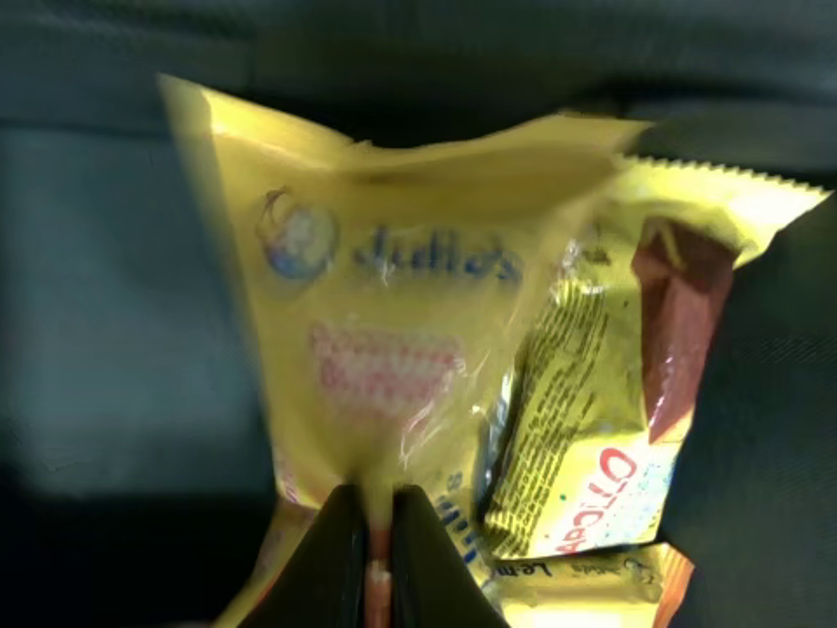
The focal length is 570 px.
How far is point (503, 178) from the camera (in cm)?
8.5
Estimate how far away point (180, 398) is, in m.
0.14
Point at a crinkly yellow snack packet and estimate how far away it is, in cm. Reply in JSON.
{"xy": [689, 218], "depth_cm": 11.7}
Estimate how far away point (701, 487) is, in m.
0.14
